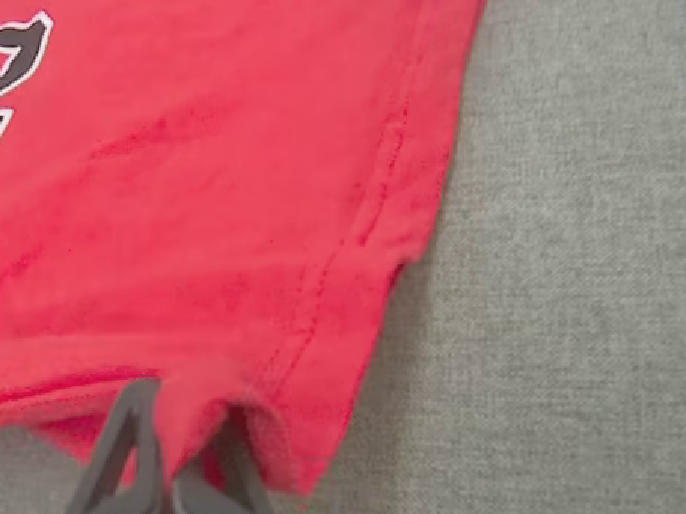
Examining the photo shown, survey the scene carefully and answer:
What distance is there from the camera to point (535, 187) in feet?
0.60

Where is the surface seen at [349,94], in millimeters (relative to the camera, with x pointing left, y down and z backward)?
(-1, -43, -212)

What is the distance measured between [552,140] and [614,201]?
2.3 cm

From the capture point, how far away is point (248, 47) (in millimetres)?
236

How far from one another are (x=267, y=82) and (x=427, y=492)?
5.13 inches

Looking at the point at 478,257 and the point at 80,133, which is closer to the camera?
the point at 478,257

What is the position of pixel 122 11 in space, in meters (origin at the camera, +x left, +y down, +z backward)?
(0.078, -0.087, -0.266)

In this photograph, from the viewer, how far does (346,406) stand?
0.467 ft

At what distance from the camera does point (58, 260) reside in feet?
0.63

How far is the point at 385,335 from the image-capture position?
0.544 feet

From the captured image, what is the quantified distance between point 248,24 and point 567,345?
146mm

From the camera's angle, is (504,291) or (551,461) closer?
(551,461)

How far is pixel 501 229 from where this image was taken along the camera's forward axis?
0.18 m

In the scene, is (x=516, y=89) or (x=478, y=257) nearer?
(x=478, y=257)

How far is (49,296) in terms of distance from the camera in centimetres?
18.4

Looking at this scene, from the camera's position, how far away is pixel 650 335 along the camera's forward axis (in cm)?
15.5

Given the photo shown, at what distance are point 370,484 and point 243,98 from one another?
0.12 meters
